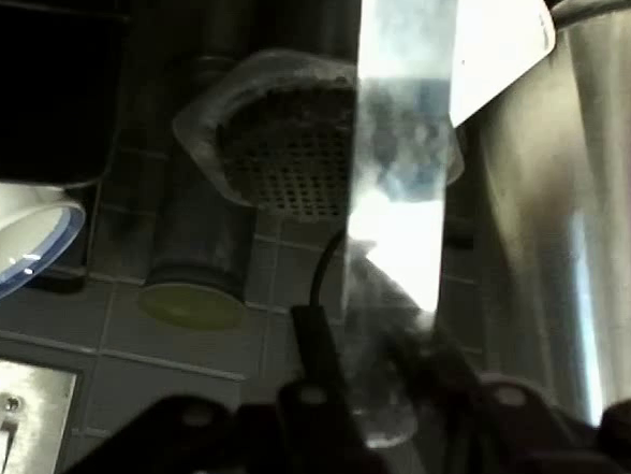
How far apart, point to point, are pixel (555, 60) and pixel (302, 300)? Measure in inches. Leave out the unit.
8.5
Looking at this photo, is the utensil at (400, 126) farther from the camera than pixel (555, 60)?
No
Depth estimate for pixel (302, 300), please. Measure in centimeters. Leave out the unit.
50.6
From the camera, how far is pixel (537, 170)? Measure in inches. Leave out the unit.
14.4
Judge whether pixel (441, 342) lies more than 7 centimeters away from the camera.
Yes
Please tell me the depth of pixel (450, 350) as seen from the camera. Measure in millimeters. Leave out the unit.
150
